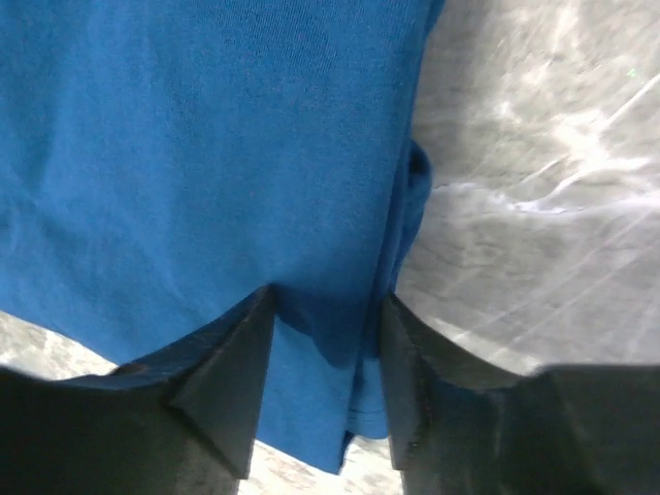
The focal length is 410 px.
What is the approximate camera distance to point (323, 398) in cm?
16.3

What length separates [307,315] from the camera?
0.478 ft

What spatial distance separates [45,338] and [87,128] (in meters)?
0.260

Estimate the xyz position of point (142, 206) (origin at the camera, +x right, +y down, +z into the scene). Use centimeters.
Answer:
(-7.8, -1.5, 16.1)

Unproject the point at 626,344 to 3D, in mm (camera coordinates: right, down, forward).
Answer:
(88, 30, 122)

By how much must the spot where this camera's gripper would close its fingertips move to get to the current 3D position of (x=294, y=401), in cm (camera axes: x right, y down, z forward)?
(-1.3, 4.8, 2.2)

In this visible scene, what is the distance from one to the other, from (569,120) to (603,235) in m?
0.034

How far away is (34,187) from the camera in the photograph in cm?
19.2

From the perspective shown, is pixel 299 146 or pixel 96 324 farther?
pixel 96 324

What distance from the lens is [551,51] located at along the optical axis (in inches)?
3.87

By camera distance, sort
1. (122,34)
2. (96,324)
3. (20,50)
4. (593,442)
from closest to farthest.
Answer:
(593,442) → (122,34) → (20,50) → (96,324)

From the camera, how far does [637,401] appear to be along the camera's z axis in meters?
0.032

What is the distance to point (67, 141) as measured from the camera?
17.1cm

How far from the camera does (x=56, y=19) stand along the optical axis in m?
0.148

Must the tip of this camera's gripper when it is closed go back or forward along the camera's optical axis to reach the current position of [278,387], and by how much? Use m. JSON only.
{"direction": "forward", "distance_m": 0.023}

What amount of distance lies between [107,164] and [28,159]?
0.054 metres

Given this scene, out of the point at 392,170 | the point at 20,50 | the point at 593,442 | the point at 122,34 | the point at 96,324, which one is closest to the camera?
the point at 593,442

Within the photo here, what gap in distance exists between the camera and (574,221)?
0.371ft

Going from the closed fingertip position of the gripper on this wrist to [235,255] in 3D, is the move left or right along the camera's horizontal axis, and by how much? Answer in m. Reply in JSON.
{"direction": "left", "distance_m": 0.032}

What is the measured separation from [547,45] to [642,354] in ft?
0.310

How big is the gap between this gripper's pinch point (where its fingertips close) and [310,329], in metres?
0.013

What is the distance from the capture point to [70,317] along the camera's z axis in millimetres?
204

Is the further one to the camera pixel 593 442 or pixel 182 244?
pixel 182 244

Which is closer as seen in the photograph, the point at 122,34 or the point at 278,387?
the point at 122,34

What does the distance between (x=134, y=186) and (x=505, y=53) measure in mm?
138

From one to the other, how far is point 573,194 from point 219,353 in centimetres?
10.0

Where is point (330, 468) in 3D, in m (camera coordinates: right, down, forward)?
(-0.004, 0.104, 0.187)
